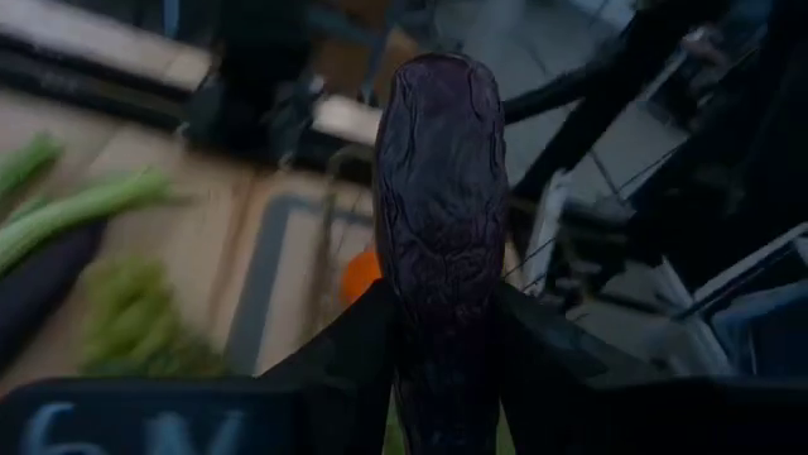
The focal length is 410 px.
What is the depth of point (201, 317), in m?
0.32
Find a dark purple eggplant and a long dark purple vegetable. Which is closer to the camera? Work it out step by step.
Dark purple eggplant: pixel (38, 283), depth ≈ 26.9 cm
Long dark purple vegetable: pixel (438, 168), depth ≈ 8.7 cm
Comparison: 8.7 < 26.9
Answer: long dark purple vegetable
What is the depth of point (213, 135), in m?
0.43
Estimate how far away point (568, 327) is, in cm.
7.7
